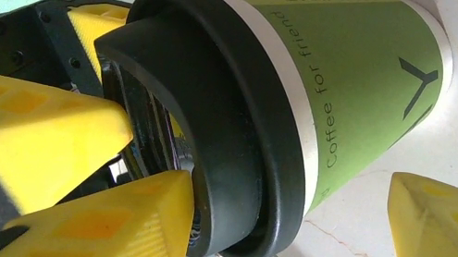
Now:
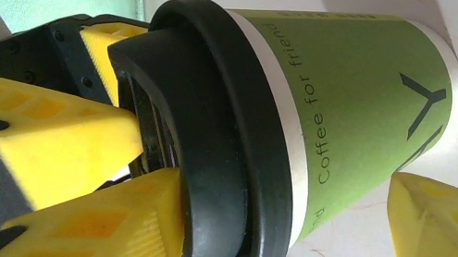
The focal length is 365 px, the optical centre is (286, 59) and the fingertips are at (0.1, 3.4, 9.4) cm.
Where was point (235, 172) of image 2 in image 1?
[250, 165]
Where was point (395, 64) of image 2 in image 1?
[394, 48]
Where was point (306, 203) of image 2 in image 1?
[315, 187]
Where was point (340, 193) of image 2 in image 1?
[343, 173]
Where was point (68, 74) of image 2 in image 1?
[56, 54]
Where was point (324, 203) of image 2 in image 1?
[329, 184]
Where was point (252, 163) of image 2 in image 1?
[269, 157]
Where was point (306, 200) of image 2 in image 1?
[316, 183]
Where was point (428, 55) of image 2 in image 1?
[423, 37]
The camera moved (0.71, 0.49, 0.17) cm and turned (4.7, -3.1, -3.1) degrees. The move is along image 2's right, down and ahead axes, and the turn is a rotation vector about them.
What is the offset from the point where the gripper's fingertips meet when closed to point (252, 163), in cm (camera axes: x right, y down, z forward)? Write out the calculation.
Same point in image 1: (269, 157)
Lens distortion: small
Corrected for the turn = (269, 157) rotated by (-4.7, 3.1, 3.1) degrees = (282, 189)
Shift in x = 282 - 252 = 30 px
Pixels from centre = 282 - 286 = -4 px
Depth = (focal length * move right - pixels from centre * move ahead) / shift = (365 * 0.71 - (-4) * 0.17) / 30 = (259.15 - (-0.68)) / 30 = 259.83 / 30 = 8.7 cm
Right of the camera = (x - centre x) * depth / focal length = (252 - 286) * 8.7 / 365 = -0.8 cm
Down from the camera = (y - centre y) * depth / focal length = (163 - 59) * 8.7 / 365 = 2.5 cm
From the fingertips = (right, down, depth) - fingertips = (-0.8, 2.5, 8.7) - (0.1, 3.4, 9.4) = (-0.9, -0.9, -0.7) cm
Between the fingers? maybe
